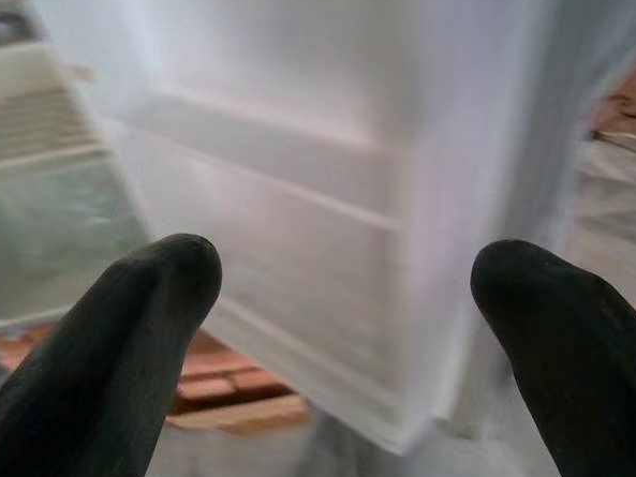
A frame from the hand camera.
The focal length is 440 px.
deeper object, point [565, 410] vs point [355, 123]: Point [355, 123]
deeper object, point [544, 291] vs point [378, 393]: Point [378, 393]
deeper object, point [198, 105] vs point [560, 294]: Point [198, 105]
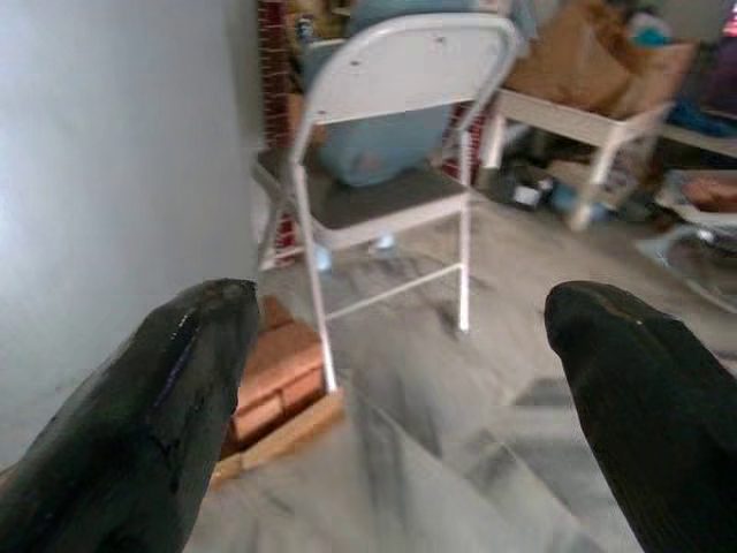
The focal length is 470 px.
deeper object, point [371, 416] vs point [138, 334]: Point [371, 416]
deeper object, point [605, 294] vs point [513, 35]: Point [513, 35]
deeper object, point [517, 407] vs point [274, 360]: Point [517, 407]
